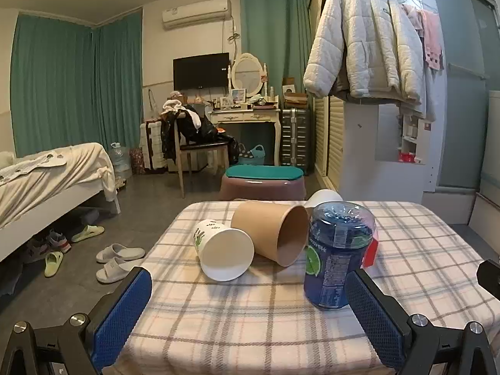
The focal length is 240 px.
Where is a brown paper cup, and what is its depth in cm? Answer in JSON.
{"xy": [276, 228], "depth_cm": 28.8}
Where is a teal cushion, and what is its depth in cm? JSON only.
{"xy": [261, 172], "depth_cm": 93.5}
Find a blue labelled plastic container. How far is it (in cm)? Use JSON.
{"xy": [340, 226], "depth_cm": 20.7}
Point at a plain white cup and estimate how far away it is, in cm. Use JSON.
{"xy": [225, 250], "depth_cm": 29.3}
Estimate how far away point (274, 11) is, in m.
2.170
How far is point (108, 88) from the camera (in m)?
2.873
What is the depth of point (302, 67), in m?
2.393
